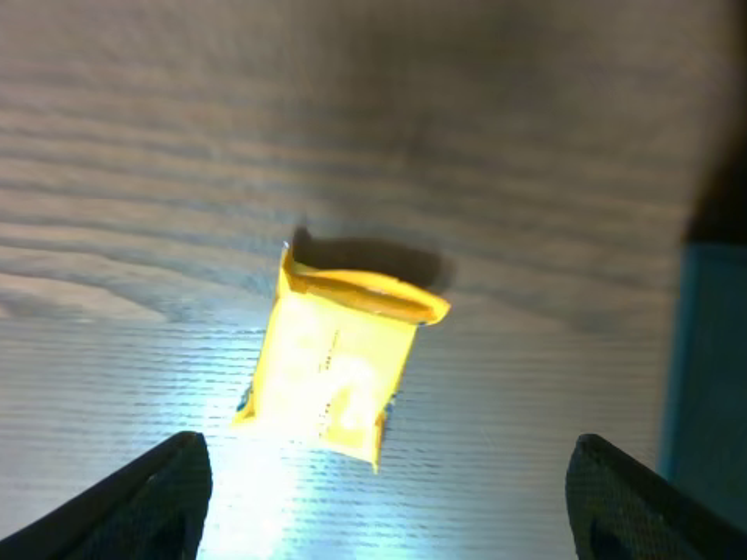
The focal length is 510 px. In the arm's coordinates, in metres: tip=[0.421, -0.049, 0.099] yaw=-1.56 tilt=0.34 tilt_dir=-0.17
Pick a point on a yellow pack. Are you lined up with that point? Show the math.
Yellow pack: at (347, 313)
Where the gripper would land: (368, 348)
Gap right in the picture ≈ -0.007 m
Gap up in the picture ≈ 0.012 m
Picture right, in the arm's axes = (cos(yaw), sin(yaw)) = (cos(-1.56), sin(-1.56)) = (0.011, -1.000)
Picture up, in the arm's axes = (-sin(yaw), cos(yaw)) = (1.000, 0.011)
Move = gap right × picture right + gap up × picture up = -0.007 × (0.011, -1.000) + 0.012 × (1.000, 0.011) = (0.012, 0.007) m
Goal = tip + move = (0.421, -0.049) + (0.012, 0.007) = (0.433, -0.042) m
Distance to move = √(0.012² + 0.007²) = 0.014 m
Lined up (within 0.02 m)? 0.014 < 0.02, so yes
